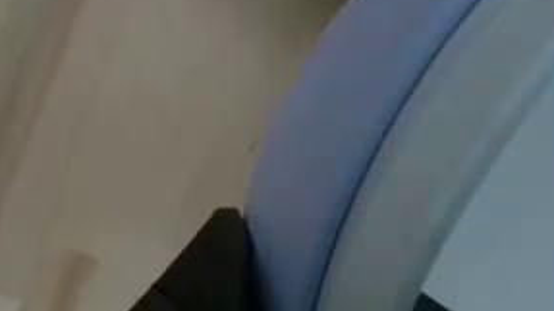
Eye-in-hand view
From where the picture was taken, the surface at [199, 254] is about 9 centimeters away.
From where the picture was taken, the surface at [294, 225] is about 9 centimeters away.
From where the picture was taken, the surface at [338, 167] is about 8 centimeters away.
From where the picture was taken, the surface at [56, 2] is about 25 centimeters away.
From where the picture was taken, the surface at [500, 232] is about 13 centimeters away.
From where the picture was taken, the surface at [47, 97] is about 25 centimeters away.
